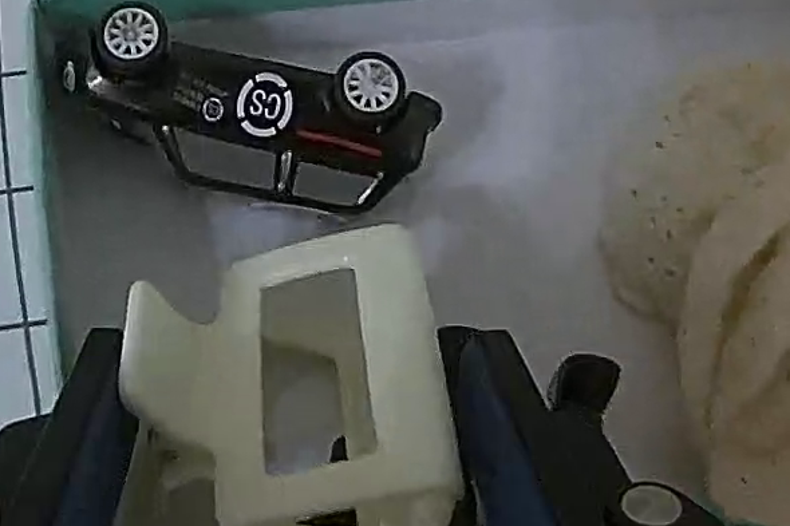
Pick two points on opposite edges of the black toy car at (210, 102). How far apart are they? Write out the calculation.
True span ≈ 6.9 cm
Opposite edges: (54, 69), (424, 147)
Span in pixels = √((424 − 54)² + (147 − 69)²) = 378 px
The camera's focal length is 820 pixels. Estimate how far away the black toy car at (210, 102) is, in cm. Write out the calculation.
Depth = focal length × true span ÷ span in pixels = 820 × 6.9 ÷ 378 = 15.0 cm
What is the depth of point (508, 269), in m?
0.17
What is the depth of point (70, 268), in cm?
15.6
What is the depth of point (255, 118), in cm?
14.4
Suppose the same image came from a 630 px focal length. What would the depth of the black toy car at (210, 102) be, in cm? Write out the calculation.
Depth = focal length × true span ÷ span in pixels = 630 × 6.9 ÷ 378 = 11.5 cm
